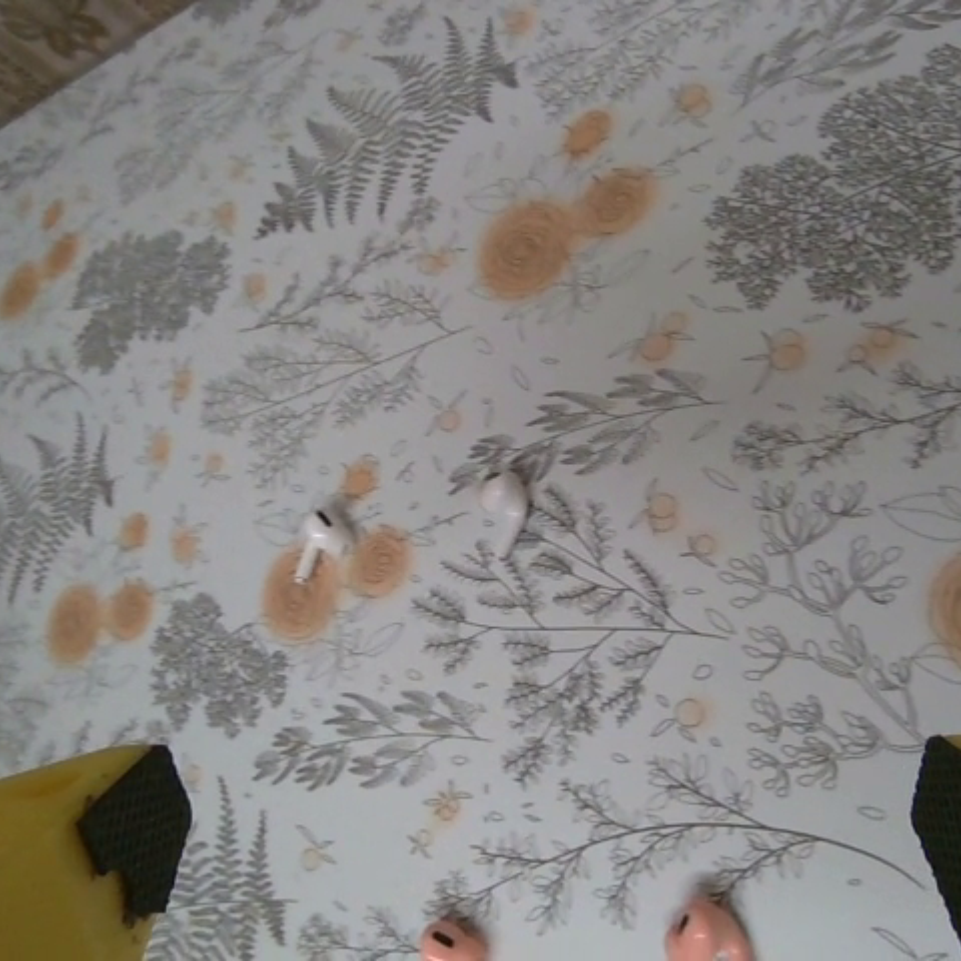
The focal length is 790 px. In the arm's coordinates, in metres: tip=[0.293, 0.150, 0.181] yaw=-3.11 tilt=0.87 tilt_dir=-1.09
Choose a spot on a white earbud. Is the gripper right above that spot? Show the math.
White earbud: at (503, 495)
Where the gripper would land: (796, 750)
Gap right in the image ≈ -0.091 m
Gap up in the image ≈ 0.089 m
Image right, in the arm's axes = (cos(yaw), sin(yaw)) = (cos(-3.11), sin(-3.11)) = (-1.000, -0.032)
Image up, in the arm's axes = (-sin(yaw), cos(yaw)) = (0.032, -1.000)
Move = gap right × image right + gap up × image up = -0.091 × (-1.000, -0.032) + 0.089 × (0.032, -1.000) = (0.094, -0.086) m
Target = tip + move = (0.293, 0.150) + (0.094, -0.086) = (0.387, 0.064) m
Length of the move = √(0.094² + (-0.086)²) = 0.127 m
Lined up (within 0.02 m)? 0.127 ≥ 0.02, so no
